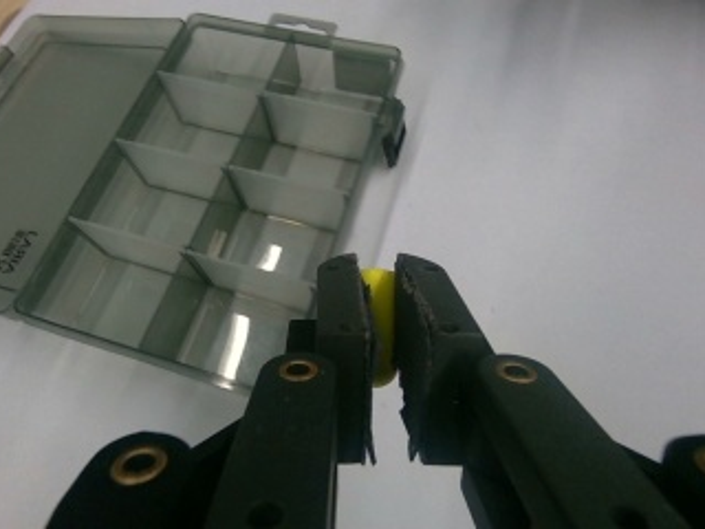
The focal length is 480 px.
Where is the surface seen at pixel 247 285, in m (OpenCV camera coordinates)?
(-0.052, 0.010, 0.233)

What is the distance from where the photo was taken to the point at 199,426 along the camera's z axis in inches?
8.90

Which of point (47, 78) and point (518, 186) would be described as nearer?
point (518, 186)

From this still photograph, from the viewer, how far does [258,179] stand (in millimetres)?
237

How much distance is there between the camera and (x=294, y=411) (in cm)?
6.1

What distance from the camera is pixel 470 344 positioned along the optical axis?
0.229 ft

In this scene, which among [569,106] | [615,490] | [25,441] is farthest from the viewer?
[569,106]

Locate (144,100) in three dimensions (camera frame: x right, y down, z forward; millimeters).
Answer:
(-115, -90, 258)

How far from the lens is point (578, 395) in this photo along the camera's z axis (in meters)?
0.23

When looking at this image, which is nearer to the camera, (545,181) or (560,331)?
(560,331)

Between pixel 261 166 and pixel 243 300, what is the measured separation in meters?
0.08

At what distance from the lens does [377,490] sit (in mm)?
215

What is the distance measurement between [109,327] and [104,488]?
0.719 ft

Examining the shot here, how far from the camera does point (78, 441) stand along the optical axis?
224 mm

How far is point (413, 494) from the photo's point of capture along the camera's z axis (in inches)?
8.44

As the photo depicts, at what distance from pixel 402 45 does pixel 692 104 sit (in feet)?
0.60

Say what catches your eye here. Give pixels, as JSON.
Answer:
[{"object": "yellow plug", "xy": [375, 320]}]

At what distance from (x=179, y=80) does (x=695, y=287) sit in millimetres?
295
